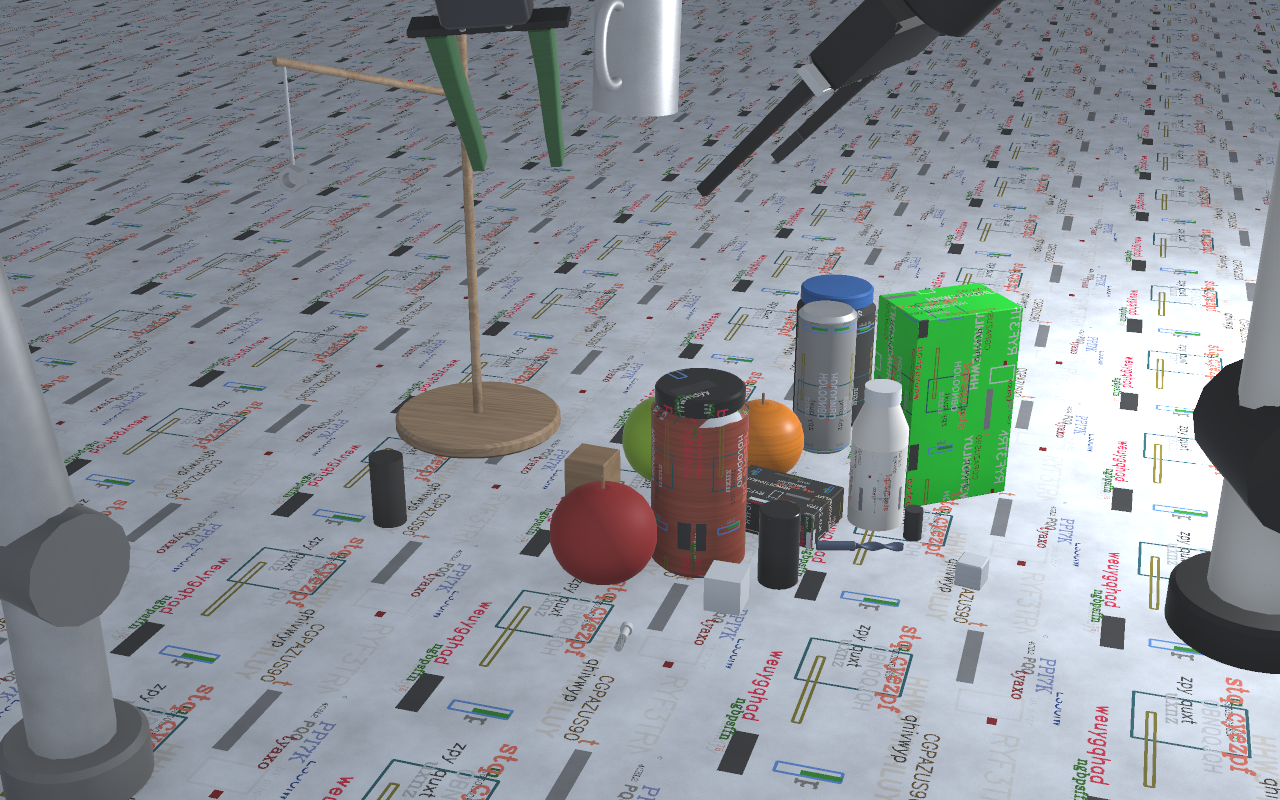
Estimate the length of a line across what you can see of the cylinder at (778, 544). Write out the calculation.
Actual size ≈ 6.9 cm
Edge pixels: (777, 589), (780, 500)
Size in the image = √((780 - 777)² + (589 - 500)²) = 89 px
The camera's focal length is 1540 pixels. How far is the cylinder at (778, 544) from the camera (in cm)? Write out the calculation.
Depth = focal length · actual size / size in the image = 1540 · 6.9 / 89 = 119.4 cm
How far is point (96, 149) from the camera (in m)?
2.482
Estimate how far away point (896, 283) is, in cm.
187.0
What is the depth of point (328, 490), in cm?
135.5
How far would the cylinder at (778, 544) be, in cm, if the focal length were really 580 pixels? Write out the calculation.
Depth = focal length · actual size / size in the image = 580 · 6.9 / 89 = 45.0 cm
